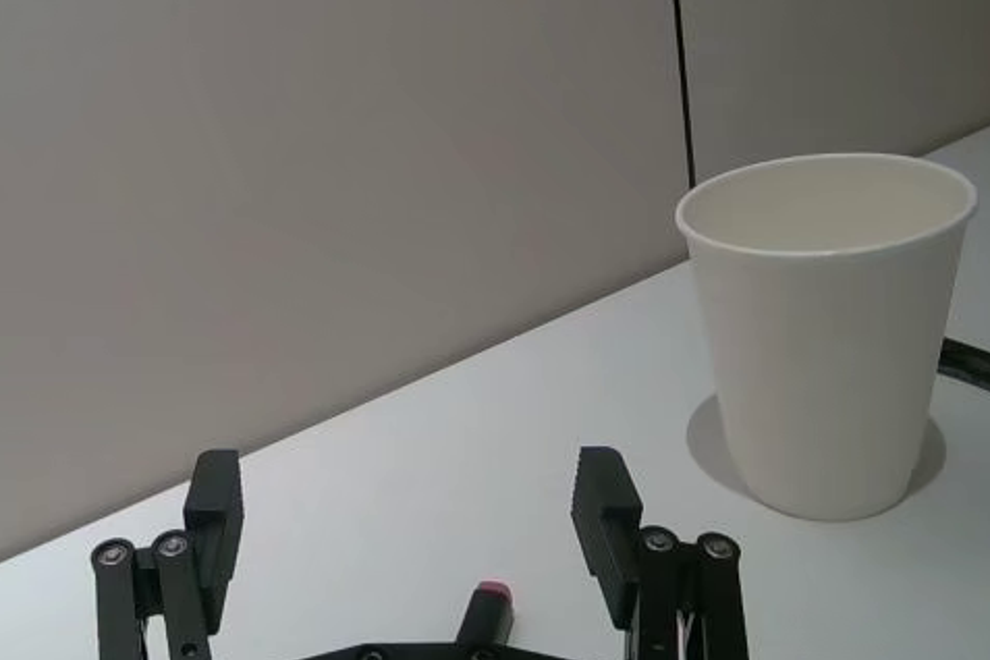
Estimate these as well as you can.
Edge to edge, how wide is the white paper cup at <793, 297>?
7 cm
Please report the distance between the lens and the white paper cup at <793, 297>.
24 cm
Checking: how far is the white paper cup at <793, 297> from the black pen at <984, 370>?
15 cm
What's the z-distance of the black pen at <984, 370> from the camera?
33 cm
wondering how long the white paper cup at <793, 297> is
13 cm
